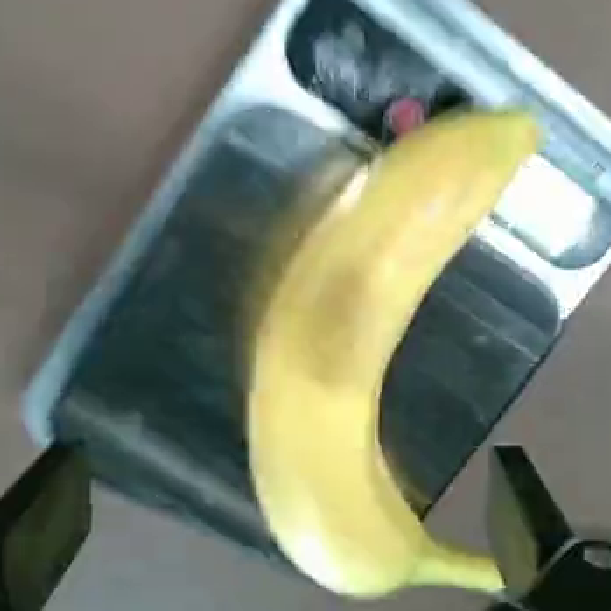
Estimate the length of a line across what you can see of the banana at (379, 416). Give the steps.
Physical size ≈ 14.4 cm
Endpoints: (365, 595), (401, 139)
Size in the image = sqrt((401 - 365)^2 + (595 - 139)^2) = 457 px
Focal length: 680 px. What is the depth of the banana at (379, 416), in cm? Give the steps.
Depth = focal length * physical size / size in the image = 680 * 14.4 / 457 = 21.4 cm
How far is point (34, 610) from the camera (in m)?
0.12
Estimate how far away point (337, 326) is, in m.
0.20
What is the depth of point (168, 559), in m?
0.28
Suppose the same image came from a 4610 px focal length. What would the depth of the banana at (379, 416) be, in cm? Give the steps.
Depth = focal length * physical size / size in the image = 4610 * 14.4 / 457 = 145.3 cm
